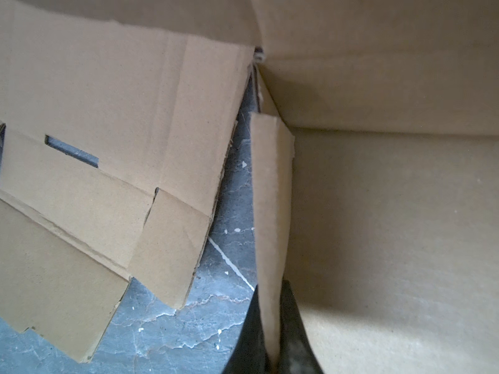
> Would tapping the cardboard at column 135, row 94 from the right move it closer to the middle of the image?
no
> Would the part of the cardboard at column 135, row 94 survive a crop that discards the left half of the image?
no
